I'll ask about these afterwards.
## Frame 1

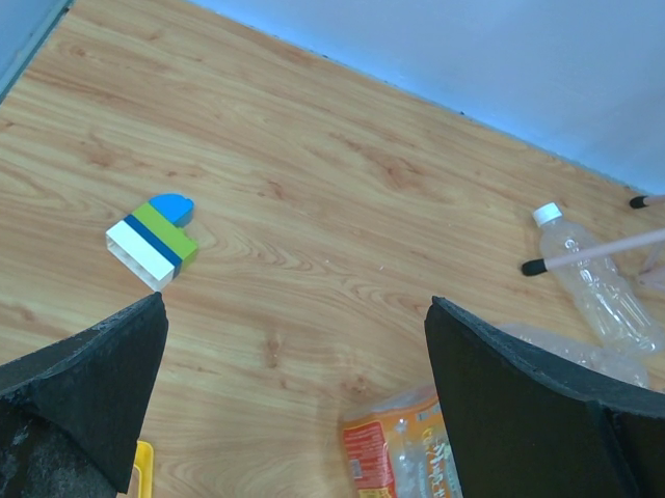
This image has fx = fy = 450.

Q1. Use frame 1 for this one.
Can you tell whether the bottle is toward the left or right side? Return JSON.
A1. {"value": "right"}

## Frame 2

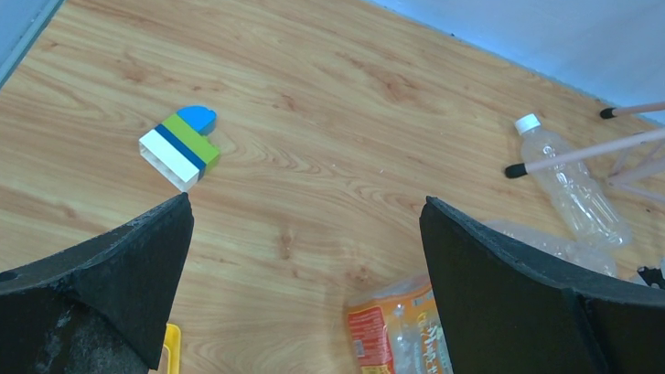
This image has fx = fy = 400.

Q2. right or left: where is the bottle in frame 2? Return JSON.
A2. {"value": "right"}

